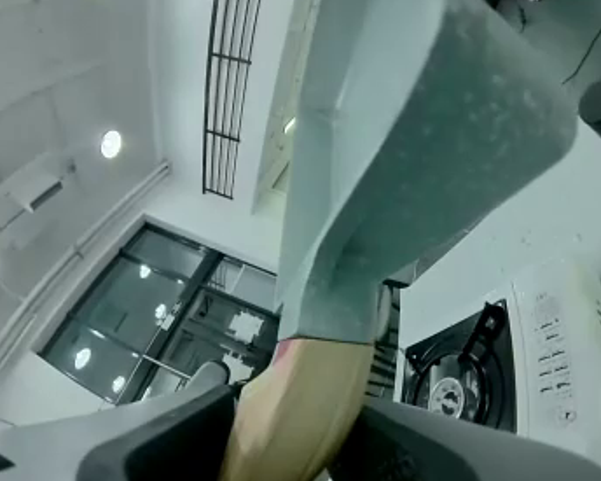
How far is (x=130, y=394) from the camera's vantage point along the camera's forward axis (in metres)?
3.277

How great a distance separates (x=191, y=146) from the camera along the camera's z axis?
536.5 cm

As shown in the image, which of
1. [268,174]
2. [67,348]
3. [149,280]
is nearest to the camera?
[67,348]

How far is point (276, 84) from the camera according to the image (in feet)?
13.401

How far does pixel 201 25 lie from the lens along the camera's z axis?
3636 millimetres

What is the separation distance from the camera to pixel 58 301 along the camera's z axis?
137.87 inches

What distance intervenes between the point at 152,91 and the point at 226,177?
2.378 m

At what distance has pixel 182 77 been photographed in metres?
4.355

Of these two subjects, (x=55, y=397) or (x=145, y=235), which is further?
(x=145, y=235)

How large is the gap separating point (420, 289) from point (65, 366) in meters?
5.291

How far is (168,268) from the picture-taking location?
4.979 m

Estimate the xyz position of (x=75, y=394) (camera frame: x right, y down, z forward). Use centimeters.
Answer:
(-334.1, 225.1, 279.1)

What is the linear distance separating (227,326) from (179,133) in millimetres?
4153

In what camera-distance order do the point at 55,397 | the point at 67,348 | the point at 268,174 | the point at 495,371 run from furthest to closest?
the point at 268,174 > the point at 67,348 > the point at 55,397 > the point at 495,371

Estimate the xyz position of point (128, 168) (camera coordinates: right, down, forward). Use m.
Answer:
(-3.932, -1.717, 5.360)

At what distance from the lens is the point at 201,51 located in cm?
395.7

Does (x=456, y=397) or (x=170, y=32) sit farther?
(x=170, y=32)

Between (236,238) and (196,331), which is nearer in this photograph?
(196,331)

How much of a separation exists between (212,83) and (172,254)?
3472 mm

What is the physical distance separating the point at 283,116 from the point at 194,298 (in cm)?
404.6

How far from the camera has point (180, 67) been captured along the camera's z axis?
4217 mm

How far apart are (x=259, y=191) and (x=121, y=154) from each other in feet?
10.633

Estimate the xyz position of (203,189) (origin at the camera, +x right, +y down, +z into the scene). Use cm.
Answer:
(-229.6, -123.2, 604.6)
